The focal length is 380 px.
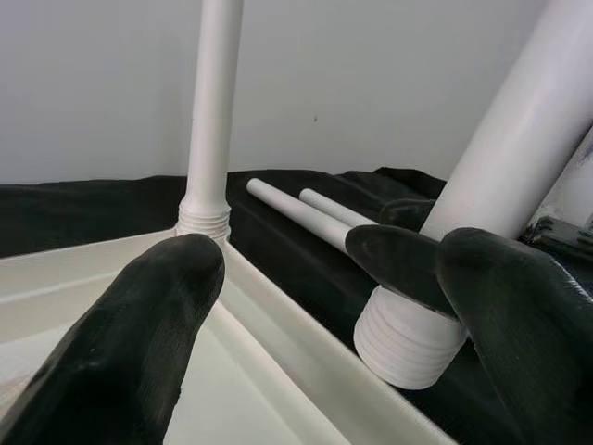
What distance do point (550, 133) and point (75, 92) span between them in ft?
1.522

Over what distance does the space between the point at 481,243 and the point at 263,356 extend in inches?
8.48

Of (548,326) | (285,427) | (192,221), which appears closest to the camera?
(548,326)

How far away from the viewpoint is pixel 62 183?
0.460 metres

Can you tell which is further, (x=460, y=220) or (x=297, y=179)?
(x=297, y=179)

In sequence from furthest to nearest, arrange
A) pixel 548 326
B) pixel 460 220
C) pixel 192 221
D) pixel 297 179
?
pixel 297 179, pixel 192 221, pixel 460 220, pixel 548 326

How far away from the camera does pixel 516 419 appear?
7.2cm

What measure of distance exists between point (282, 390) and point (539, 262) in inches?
8.29

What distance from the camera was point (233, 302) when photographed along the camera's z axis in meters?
0.317

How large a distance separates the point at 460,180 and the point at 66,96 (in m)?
0.440

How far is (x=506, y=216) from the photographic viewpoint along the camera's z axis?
0.151 m

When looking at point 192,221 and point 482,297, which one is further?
point 192,221

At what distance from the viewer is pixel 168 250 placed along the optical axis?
0.085 metres

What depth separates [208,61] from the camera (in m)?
0.289

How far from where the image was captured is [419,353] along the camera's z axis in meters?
0.167

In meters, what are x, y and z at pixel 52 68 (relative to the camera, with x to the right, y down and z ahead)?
(-0.268, -0.165, 0.405)

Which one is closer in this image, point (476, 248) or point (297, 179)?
point (476, 248)

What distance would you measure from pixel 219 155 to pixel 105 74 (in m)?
0.222

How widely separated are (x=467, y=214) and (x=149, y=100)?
0.428 meters

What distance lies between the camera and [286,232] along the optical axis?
0.473 meters

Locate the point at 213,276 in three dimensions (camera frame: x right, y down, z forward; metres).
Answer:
(-0.021, 0.014, 0.093)

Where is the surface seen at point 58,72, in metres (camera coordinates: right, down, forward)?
(-0.264, -0.162, 0.409)

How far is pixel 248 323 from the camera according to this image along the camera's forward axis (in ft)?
0.966
